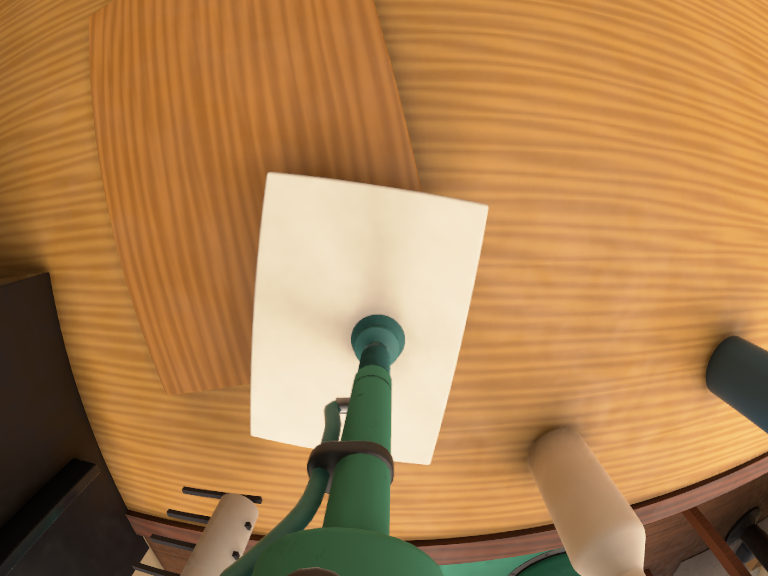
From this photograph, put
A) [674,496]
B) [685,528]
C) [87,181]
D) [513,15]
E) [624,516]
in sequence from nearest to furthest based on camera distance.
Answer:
[624,516]
[513,15]
[87,181]
[674,496]
[685,528]

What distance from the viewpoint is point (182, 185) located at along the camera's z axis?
263 millimetres

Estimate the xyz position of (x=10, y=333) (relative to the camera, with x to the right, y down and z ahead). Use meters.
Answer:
(-0.355, 0.043, 0.241)

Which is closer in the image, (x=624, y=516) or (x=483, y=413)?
(x=624, y=516)

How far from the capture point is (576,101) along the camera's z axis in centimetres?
25.8

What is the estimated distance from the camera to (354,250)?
218 millimetres

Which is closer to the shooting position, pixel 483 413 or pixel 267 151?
pixel 267 151

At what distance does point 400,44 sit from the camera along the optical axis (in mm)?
253

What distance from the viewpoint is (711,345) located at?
30.1cm

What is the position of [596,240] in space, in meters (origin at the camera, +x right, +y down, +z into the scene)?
(0.175, -0.039, 0.283)

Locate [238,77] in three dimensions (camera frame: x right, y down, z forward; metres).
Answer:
(-0.109, -0.158, 0.244)

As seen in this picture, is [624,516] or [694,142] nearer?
[624,516]

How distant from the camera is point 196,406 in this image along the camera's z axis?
32.7 centimetres

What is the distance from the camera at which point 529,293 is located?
294mm

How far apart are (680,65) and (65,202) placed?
0.610 meters

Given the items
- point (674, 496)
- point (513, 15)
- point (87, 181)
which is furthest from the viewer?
point (674, 496)

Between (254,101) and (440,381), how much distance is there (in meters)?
0.236

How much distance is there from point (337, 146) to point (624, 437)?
1.270 ft

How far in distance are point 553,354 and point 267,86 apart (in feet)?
1.031

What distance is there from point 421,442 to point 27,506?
38.4cm

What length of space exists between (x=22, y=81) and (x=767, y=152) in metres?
0.838

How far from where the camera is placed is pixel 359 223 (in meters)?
0.214

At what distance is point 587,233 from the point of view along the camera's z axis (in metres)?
0.282
